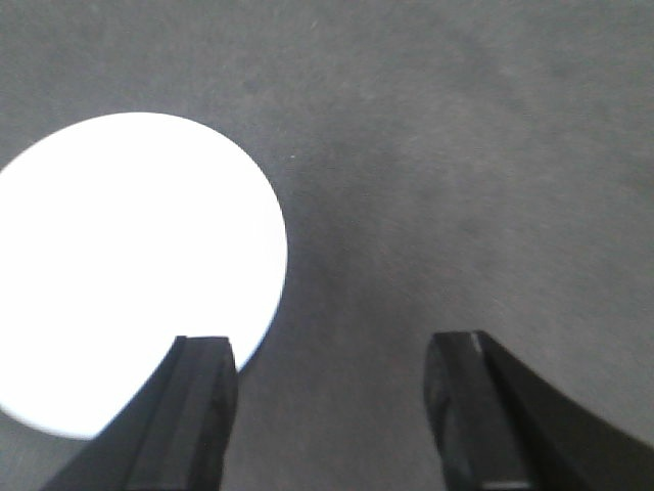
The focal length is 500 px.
Q: Point (627, 77) and point (569, 453): which of them is farther from the lens? Reply in plain English.
A: Point (627, 77), I'd say.
Q: What is the distance between the camera and the plate located at (124, 266)? A rough figure will do. Reply in plain English.
A: It's 30 cm away.
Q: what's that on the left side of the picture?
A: it's a plain white round thing that looks like a plate or disc.
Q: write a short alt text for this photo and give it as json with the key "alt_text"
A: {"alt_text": "a plain white round object on a dark grey surface, with two black gripper fingers at the bottom edge"}
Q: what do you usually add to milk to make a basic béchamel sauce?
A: butter and flour
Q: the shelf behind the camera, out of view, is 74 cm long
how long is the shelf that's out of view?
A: 74 cm
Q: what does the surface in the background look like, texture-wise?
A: mottled, with faint blotches
Q: Depth-wise, which is further back, the dark mat located at (460, 153) or point (377, 415)? Reply in plain English.
A: Farther: the dark mat located at (460, 153)
